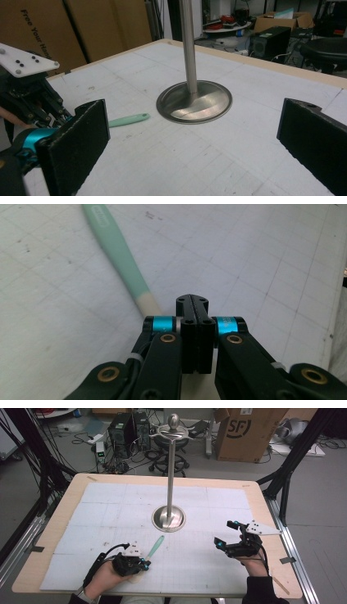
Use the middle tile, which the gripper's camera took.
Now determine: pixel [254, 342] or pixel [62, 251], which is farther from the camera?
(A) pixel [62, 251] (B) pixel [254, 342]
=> (A)
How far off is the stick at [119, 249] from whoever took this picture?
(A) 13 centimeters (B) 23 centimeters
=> (A)
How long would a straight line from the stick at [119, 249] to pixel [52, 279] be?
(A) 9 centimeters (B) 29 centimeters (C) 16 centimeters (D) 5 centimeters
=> (D)
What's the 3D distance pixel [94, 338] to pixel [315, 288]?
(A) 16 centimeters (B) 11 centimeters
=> (A)
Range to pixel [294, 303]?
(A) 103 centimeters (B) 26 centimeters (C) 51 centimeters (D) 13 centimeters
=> (D)
